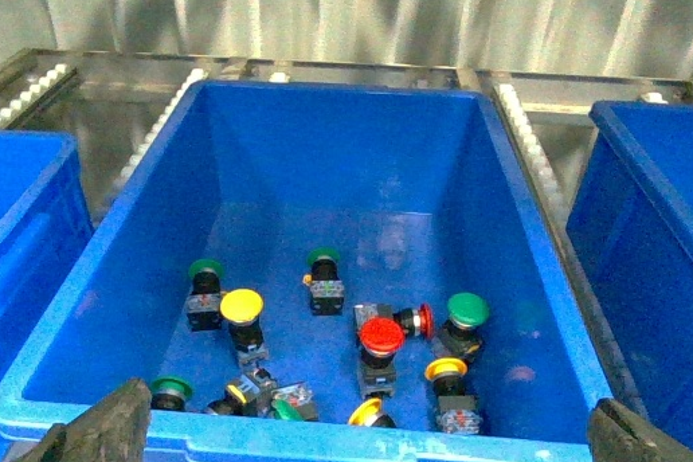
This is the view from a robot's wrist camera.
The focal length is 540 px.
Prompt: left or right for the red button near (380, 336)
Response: right

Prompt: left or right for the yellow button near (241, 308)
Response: left

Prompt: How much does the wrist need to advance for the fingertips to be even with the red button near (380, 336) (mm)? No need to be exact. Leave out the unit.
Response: 316

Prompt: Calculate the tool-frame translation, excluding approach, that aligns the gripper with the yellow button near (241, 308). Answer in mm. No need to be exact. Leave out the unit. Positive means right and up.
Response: -81, -206

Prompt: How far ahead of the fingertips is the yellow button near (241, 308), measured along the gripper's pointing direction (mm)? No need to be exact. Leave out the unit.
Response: 358

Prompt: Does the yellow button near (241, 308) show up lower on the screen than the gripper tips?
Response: no

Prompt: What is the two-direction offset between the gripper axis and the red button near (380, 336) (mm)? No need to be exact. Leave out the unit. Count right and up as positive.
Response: 48, -210

